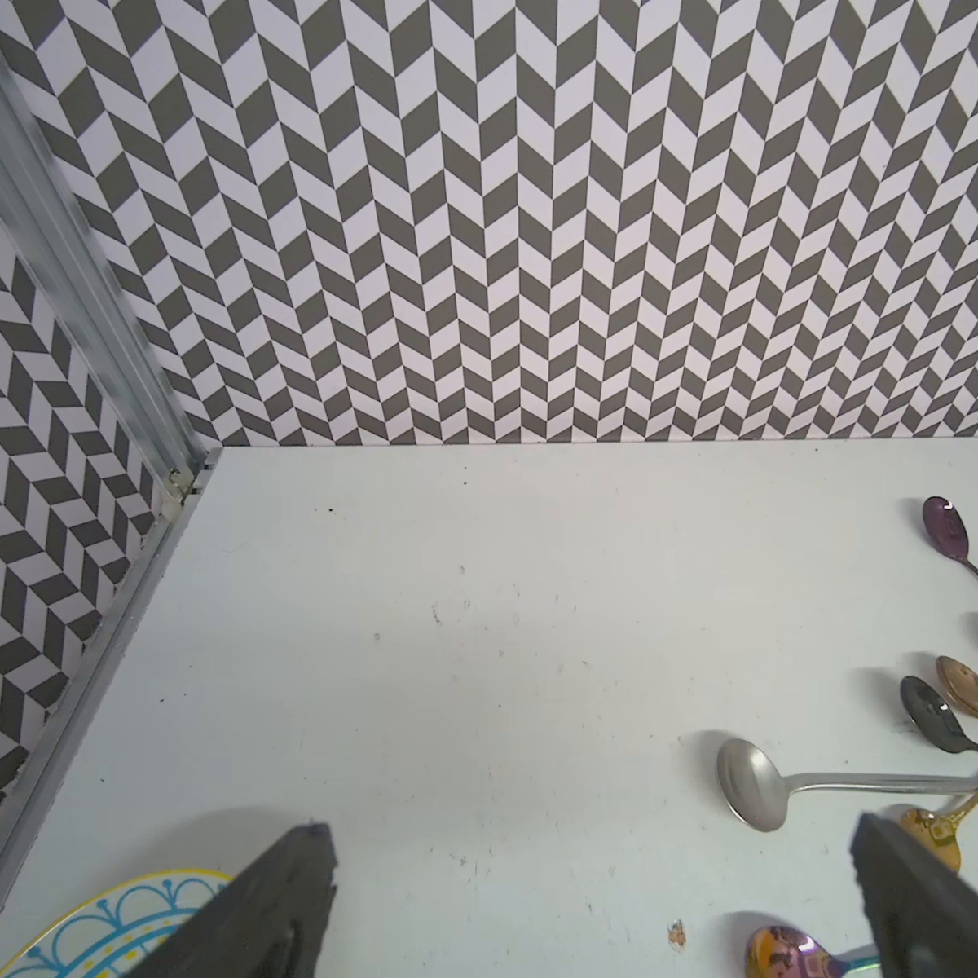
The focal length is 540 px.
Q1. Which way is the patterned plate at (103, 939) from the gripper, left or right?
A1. left

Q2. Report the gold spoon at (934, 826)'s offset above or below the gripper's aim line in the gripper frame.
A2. 19.7 centimeters down

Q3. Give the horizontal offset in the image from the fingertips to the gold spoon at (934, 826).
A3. 21.3 centimeters right

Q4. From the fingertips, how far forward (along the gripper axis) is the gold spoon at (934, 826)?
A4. 14.2 centimeters

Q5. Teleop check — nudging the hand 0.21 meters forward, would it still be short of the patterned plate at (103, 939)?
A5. no

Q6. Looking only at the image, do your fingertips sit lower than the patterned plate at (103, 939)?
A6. no

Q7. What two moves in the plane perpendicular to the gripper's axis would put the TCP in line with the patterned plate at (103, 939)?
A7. 21.8 centimeters left, then 19.5 centimeters down

